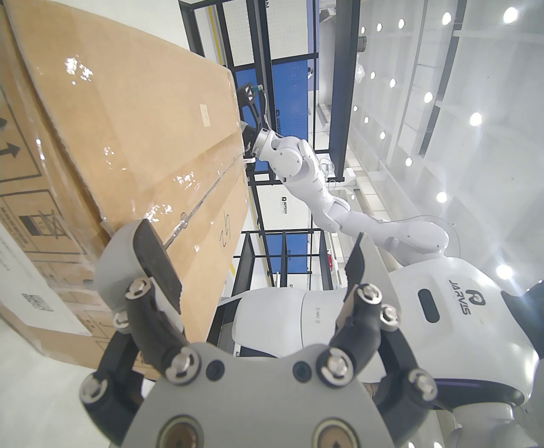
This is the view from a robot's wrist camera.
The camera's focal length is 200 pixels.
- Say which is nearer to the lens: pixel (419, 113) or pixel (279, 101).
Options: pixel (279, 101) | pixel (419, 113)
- pixel (279, 101)
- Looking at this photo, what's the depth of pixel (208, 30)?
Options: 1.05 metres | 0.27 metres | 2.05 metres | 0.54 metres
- 2.05 metres
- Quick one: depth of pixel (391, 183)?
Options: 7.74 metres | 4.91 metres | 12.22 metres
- 4.91 metres
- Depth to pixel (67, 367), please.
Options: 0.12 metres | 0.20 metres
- 0.20 metres
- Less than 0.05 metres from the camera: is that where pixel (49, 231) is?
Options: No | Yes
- No
